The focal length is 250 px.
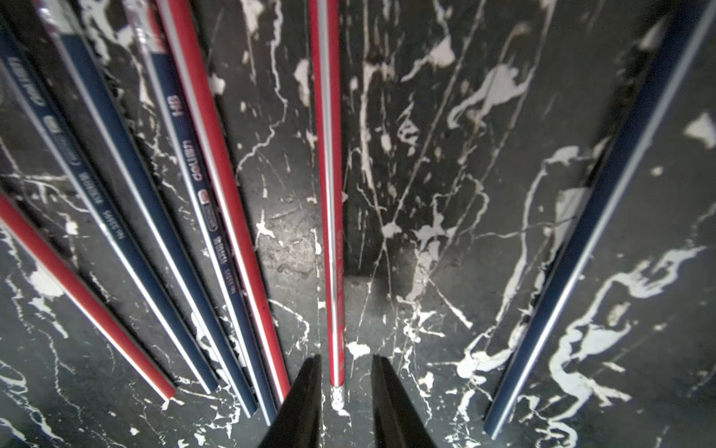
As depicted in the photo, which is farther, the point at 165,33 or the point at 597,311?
the point at 597,311

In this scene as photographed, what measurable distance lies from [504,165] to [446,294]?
5.0 cm

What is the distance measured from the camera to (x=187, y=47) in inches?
2.74

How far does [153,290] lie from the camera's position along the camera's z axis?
0.110m

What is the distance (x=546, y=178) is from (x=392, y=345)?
0.288 feet

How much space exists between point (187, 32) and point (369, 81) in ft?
0.169

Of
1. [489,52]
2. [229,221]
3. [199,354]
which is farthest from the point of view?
[199,354]

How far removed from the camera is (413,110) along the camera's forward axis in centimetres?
7.5

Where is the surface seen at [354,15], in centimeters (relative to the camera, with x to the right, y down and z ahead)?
(0.2, -5.3, 6.7)

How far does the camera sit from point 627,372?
11.3 cm

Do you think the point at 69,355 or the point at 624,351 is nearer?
the point at 624,351

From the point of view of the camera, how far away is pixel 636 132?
0.068 metres

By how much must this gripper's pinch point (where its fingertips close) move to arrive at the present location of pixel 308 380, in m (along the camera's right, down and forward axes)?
(-0.013, -0.006, -0.017)

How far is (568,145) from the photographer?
76 millimetres

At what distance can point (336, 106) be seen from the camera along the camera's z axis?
0.074 m

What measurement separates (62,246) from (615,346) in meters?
0.244

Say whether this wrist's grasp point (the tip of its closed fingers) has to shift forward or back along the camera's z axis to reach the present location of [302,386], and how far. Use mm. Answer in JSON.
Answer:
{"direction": "back", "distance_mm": 20}

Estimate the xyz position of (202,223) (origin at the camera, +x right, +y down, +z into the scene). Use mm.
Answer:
(-53, -1, 91)

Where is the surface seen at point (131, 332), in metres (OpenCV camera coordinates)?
(-0.114, 0.051, 0.131)

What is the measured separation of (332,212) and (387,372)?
0.182ft

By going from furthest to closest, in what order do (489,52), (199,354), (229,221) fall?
(199,354)
(229,221)
(489,52)

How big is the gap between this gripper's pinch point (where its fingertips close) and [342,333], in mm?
19

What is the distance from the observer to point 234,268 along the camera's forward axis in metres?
0.105

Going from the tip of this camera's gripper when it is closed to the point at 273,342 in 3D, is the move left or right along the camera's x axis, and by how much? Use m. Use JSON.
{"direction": "left", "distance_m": 0.036}

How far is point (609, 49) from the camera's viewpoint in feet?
0.215

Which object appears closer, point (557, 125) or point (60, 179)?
point (557, 125)

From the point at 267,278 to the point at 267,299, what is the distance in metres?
0.011
